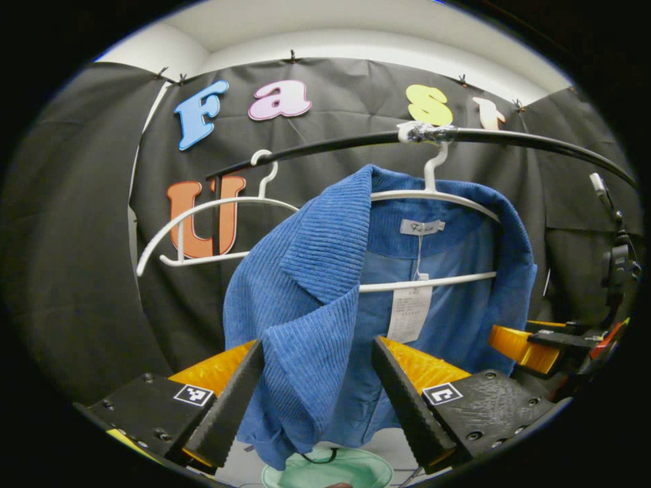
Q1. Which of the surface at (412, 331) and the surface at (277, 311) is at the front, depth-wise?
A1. The surface at (277, 311)

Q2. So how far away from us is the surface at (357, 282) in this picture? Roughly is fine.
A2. 13 centimeters

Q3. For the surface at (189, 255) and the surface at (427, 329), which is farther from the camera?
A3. The surface at (189, 255)

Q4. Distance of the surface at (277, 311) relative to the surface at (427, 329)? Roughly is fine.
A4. 17 centimeters

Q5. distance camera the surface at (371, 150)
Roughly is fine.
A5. 56 centimeters

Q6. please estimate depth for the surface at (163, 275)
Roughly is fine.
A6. 58 centimeters

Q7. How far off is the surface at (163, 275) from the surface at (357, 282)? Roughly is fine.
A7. 73 centimeters

